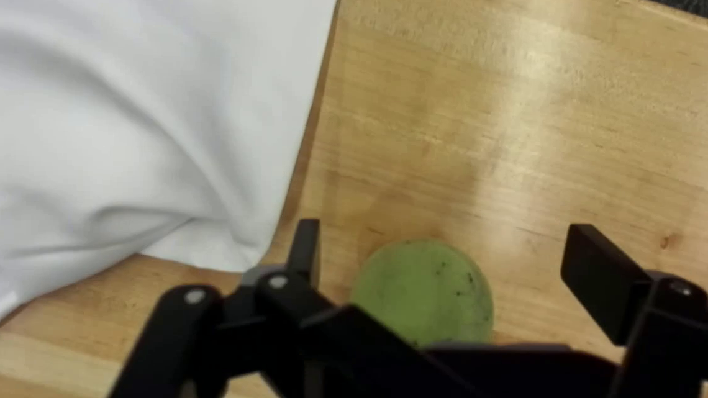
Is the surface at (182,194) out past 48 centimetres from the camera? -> No
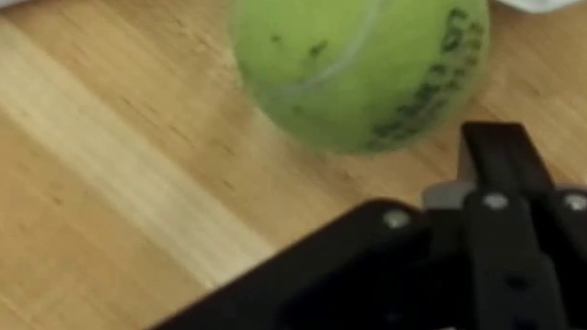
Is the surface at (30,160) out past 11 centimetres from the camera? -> Yes
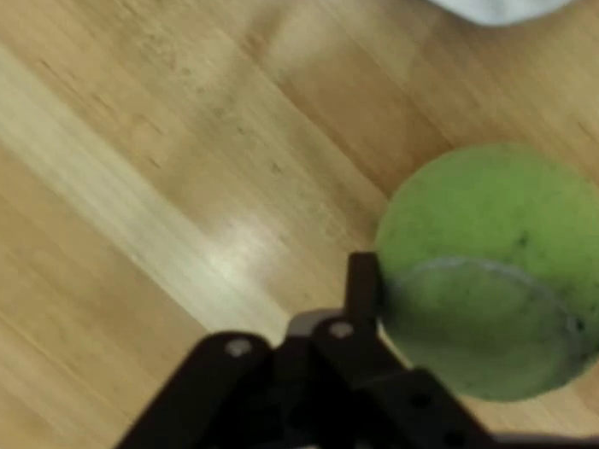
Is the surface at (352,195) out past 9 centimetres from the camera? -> Yes
